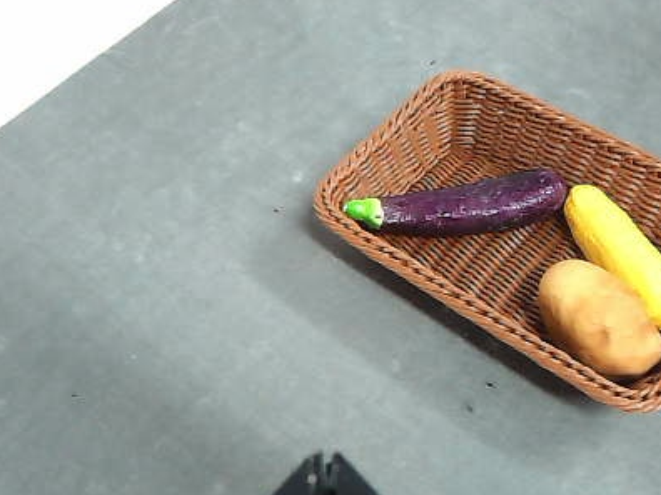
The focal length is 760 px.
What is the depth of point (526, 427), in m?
0.527
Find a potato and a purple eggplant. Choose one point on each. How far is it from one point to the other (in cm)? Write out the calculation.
Potato: at (596, 317), depth ≈ 49.9 cm
Purple eggplant: at (521, 199), depth ≈ 58.6 cm
Difference across the image ≈ 9.6 cm
Depth difference = 58.6 - 49.9 = 8.7 cm
Total distance = sqrt(difference across the image^2 + depth difference^2) = sqrt(9.6^2 + 8.7^2) = 13.0 cm
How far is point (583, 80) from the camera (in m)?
0.711
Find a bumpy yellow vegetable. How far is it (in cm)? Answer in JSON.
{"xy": [610, 240], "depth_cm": 55.2}
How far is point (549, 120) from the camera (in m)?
0.605
